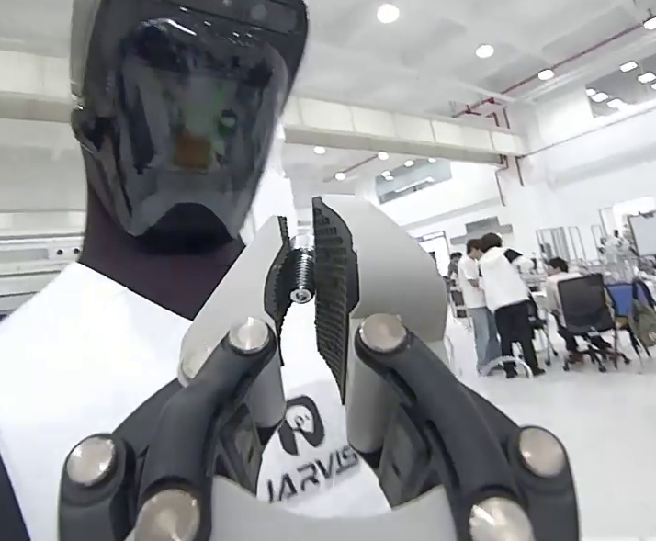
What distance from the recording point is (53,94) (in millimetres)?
4247

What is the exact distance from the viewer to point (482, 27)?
536.1 centimetres

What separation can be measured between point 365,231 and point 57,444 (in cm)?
21.1

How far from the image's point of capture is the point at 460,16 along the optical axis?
16.883 feet

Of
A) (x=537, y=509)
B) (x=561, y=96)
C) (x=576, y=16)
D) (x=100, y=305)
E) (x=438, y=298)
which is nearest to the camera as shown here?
(x=537, y=509)

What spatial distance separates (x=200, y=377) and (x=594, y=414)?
3634mm

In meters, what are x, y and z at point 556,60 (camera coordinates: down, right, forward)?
(-3.242, 3.487, 6.373)

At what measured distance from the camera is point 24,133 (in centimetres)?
502.9

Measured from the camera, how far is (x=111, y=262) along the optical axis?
1.036ft

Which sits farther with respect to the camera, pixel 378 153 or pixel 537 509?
pixel 378 153

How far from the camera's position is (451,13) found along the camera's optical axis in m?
5.07

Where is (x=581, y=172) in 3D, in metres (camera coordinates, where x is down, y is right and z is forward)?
(-1.573, 4.047, 6.858)

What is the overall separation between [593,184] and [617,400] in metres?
4.69

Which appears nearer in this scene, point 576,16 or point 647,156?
point 576,16

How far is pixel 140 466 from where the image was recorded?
76mm

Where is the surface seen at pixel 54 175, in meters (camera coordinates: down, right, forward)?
(-1.253, -3.686, 5.823)

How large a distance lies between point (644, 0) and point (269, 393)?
744.9 cm

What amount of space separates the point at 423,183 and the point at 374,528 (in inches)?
292.62

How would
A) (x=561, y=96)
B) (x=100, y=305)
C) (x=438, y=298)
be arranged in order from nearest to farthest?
(x=438, y=298), (x=100, y=305), (x=561, y=96)

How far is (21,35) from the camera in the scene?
4311 millimetres

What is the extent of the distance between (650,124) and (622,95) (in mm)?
706

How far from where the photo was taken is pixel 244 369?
3.29 inches
